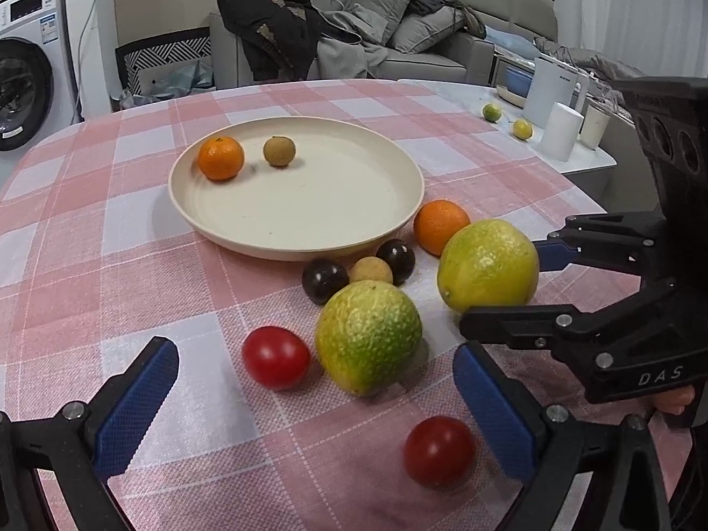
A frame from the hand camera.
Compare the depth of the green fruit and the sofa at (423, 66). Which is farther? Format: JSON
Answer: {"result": "sofa"}
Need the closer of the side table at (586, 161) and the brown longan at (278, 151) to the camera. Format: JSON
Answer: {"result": "brown longan"}
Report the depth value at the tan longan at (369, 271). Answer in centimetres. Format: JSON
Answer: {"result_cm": 17.8}
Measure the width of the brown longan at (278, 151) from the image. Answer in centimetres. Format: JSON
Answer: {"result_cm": 2.9}
